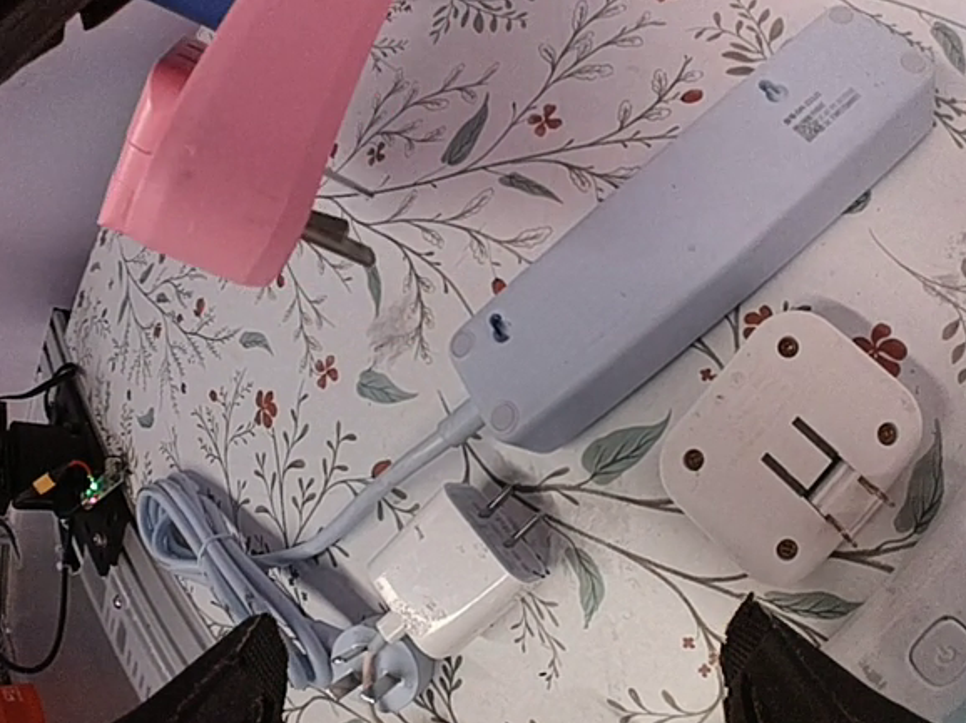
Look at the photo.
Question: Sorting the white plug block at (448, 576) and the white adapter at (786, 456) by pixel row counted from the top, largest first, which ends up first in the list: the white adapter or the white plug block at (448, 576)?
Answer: The white plug block.

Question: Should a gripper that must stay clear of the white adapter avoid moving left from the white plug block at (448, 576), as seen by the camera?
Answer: No.

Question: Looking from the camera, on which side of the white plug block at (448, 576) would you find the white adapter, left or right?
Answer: Right.

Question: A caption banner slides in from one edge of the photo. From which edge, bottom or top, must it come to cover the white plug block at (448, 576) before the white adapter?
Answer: Bottom.

